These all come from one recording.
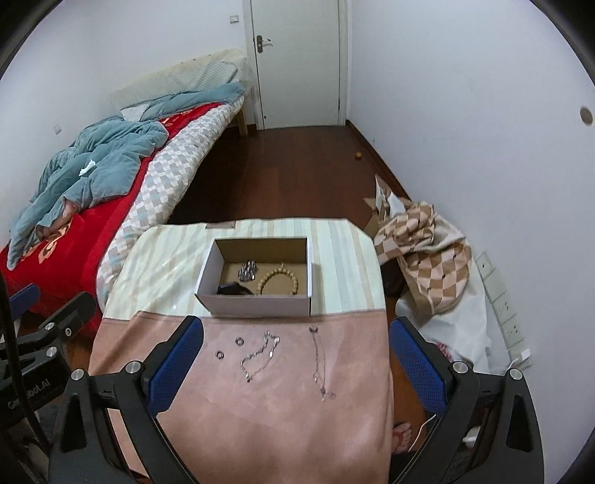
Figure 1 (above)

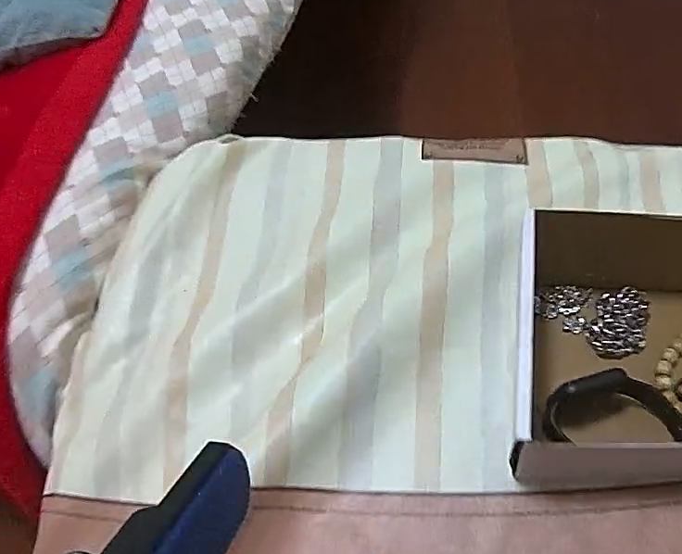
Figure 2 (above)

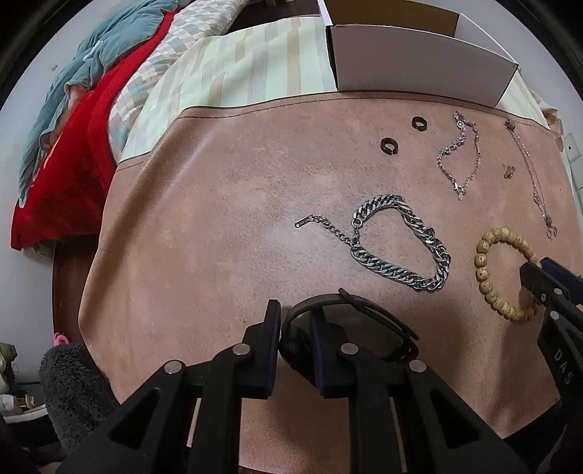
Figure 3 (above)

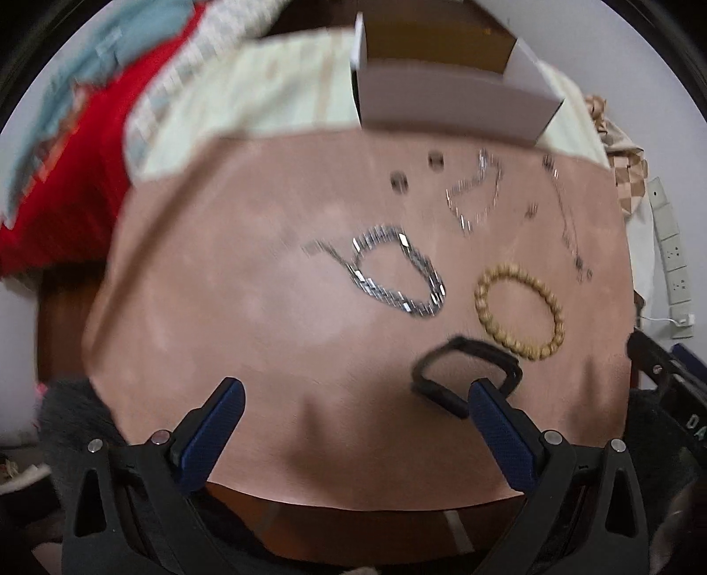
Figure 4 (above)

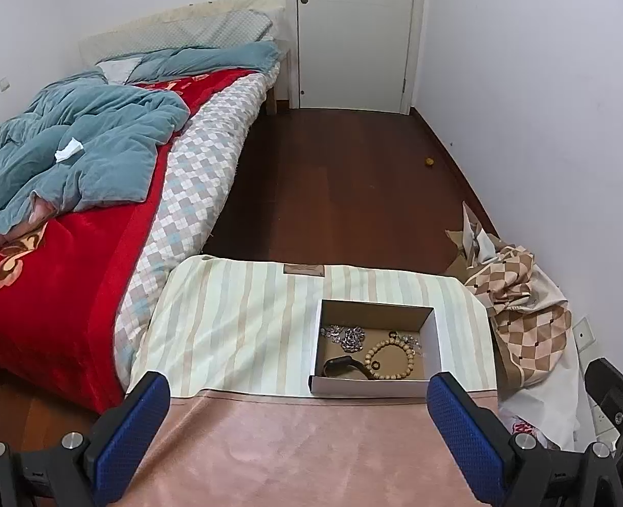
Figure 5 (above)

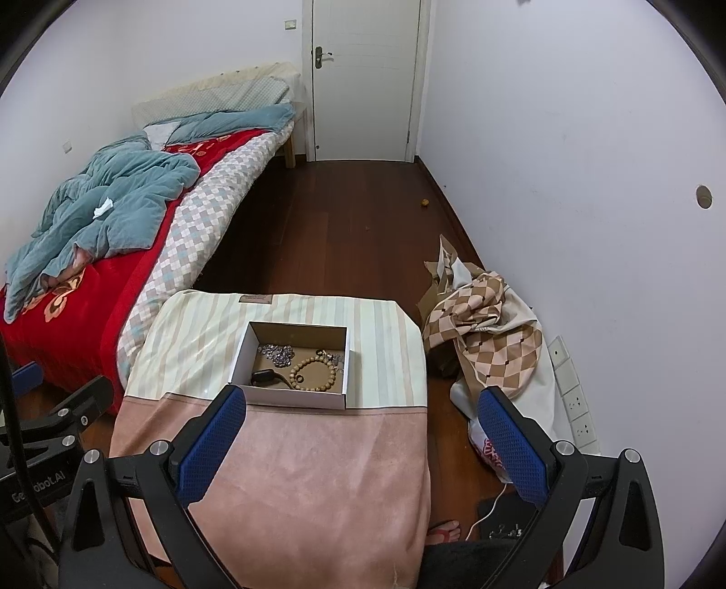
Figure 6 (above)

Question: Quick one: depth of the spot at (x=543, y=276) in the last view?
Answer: Around 0.79 m.

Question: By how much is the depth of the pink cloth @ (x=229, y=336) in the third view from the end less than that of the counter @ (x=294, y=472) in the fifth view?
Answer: 0.15 m.

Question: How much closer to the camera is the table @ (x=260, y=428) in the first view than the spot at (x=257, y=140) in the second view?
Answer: 0.18 m.

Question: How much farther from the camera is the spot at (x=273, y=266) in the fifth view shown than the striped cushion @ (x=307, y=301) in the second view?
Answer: 0.24 m.

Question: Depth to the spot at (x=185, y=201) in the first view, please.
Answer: Around 1.36 m.

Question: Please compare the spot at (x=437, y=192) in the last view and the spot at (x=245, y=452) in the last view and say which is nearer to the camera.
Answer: The spot at (x=245, y=452) in the last view.

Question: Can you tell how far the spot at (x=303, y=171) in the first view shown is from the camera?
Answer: Around 1.52 m.

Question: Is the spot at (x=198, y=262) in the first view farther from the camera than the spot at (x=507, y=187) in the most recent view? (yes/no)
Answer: No.

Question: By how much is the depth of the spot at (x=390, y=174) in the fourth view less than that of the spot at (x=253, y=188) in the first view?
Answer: 1.21 m.

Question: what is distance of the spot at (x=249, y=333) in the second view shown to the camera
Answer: Around 0.34 m.

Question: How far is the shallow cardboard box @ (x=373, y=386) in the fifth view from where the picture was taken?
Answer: Around 0.38 m.

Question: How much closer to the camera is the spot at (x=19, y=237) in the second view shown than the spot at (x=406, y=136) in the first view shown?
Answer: 0.70 m.

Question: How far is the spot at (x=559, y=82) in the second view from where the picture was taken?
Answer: Around 1.07 m.

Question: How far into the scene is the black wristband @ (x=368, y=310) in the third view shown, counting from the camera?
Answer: Around 0.12 m.

